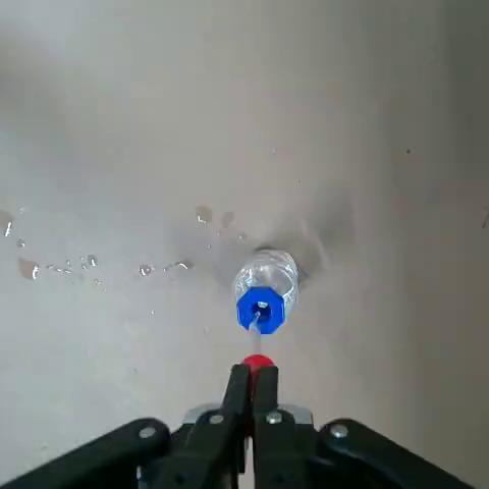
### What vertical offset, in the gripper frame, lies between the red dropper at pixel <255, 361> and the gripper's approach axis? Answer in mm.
11 up

